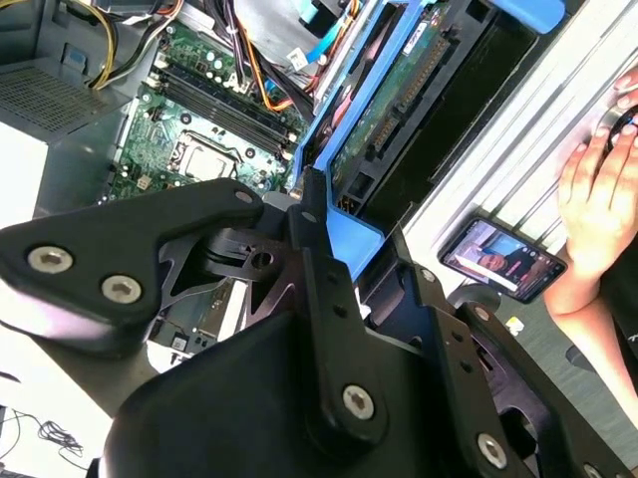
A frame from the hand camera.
the spot at pixel (203, 60) distance from viewpoint (metres): 0.383
the spot at pixel (585, 347) distance from viewpoint (metres): 0.588
the spot at pixel (171, 165) distance from viewpoint (metres): 0.437
the spot at pixel (564, 218) distance from viewpoint (metres): 0.470
the spot at pixel (276, 459) distance from viewpoint (metres): 0.057
the spot at pixel (244, 87) distance from viewpoint (metres): 0.376
camera-to-spot at pixel (598, 119) distance (metres): 0.426
point-to-point distance the spot at pixel (244, 87)–the spot at pixel (585, 347) (metres): 0.604
